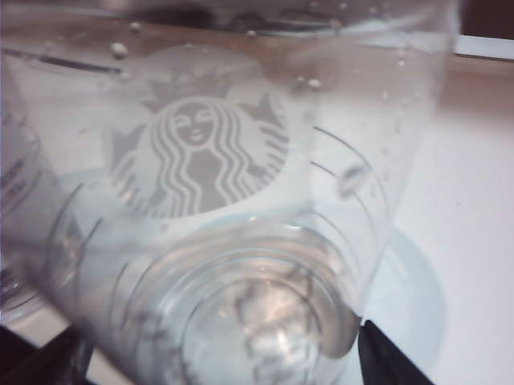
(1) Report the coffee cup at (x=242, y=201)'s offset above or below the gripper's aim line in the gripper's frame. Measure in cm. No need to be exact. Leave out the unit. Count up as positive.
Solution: -4
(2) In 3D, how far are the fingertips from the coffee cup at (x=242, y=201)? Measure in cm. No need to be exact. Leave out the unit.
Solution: 12
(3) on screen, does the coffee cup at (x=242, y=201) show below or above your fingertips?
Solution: above
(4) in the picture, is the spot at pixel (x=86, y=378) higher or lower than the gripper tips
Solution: lower
